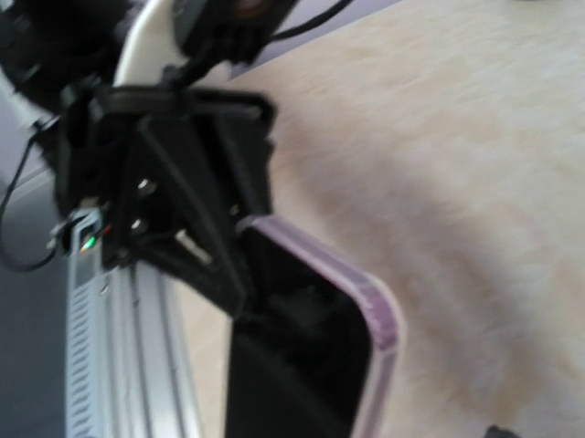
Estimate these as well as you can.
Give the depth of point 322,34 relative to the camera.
The distance from the camera to point 322,34 is 26.2 inches.
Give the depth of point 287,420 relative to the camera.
The distance from the camera to point 287,420 is 5.7 inches.
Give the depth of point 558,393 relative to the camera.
The distance from the camera to point 558,393 is 10.2 inches.
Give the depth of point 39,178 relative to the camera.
The distance from the camera to point 39,178 is 26.6 inches.
